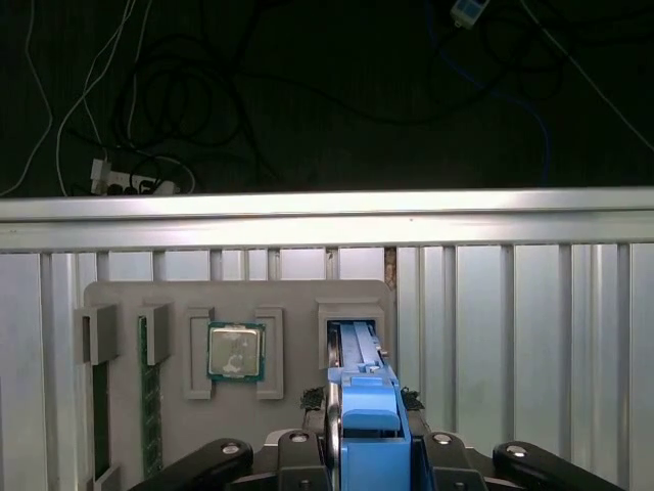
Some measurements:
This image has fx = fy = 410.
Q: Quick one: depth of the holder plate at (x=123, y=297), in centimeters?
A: 26.7
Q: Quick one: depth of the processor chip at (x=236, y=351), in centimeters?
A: 25.5
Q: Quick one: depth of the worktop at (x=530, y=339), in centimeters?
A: 27.3
